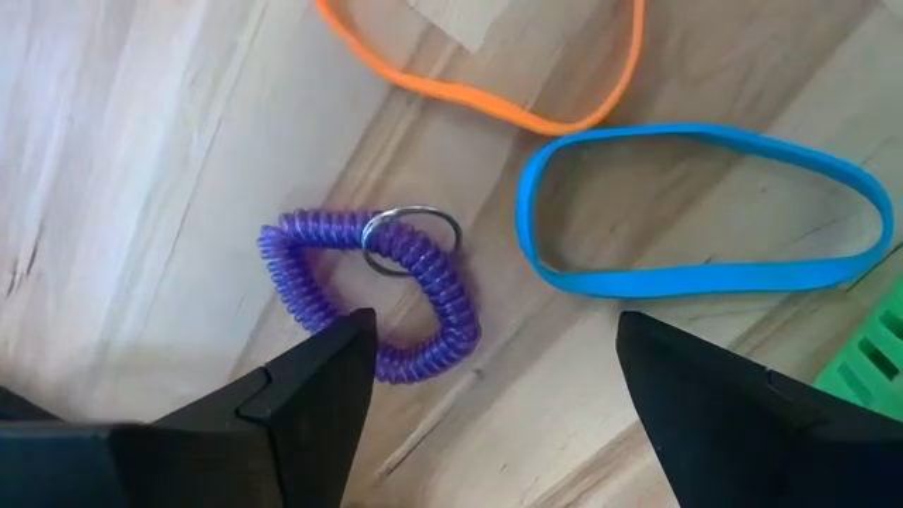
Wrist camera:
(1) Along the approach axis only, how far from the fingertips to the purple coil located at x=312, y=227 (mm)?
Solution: 15 mm.
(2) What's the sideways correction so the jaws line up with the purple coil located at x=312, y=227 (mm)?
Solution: 46 mm to the left.
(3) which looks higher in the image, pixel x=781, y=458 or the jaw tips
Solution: The jaw tips.
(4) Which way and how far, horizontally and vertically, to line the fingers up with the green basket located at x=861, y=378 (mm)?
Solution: 83 mm to the right / 6 mm down.
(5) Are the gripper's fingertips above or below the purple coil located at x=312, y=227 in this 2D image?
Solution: Below.
